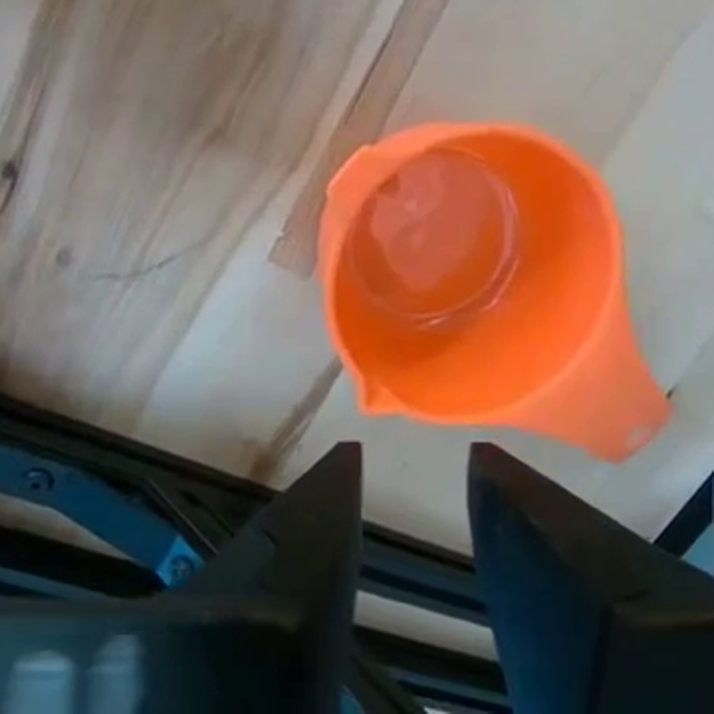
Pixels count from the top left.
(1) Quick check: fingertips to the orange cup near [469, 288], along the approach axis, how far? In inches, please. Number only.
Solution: 5.2
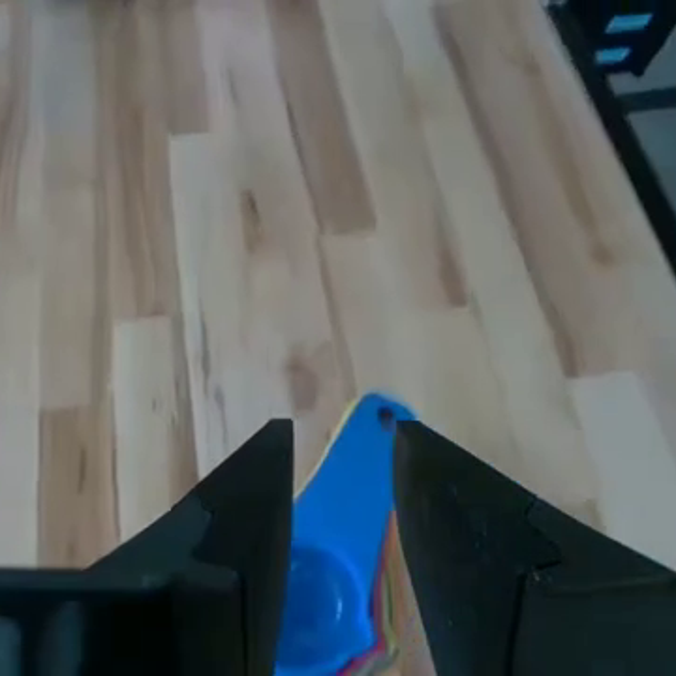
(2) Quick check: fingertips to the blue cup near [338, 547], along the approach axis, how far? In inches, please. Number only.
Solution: 4.4
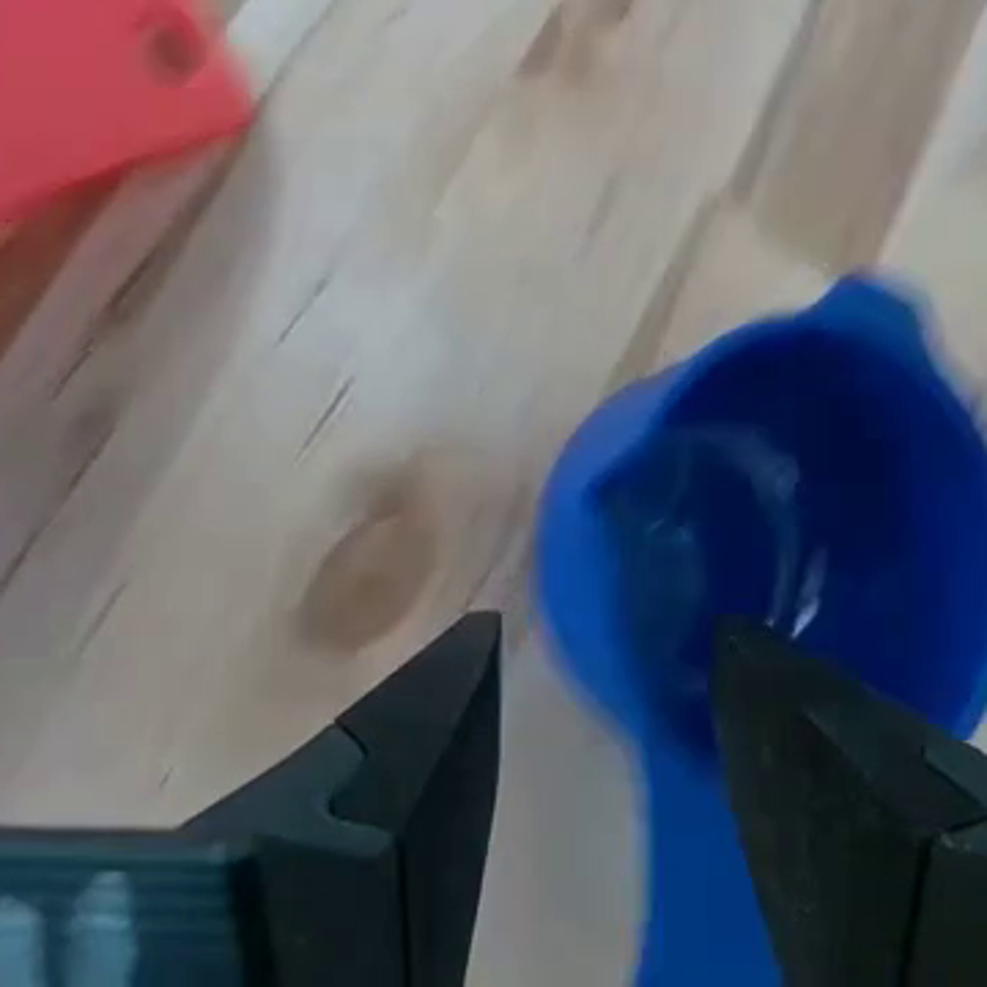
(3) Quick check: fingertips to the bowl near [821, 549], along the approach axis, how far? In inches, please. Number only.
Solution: 2.3
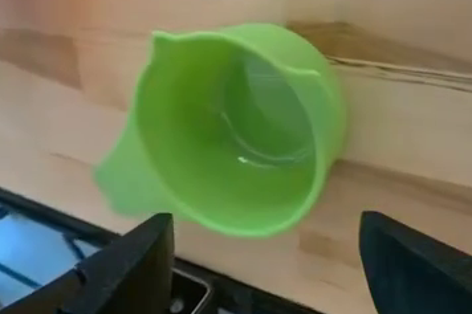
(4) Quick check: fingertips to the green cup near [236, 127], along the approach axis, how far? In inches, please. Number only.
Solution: 3.9
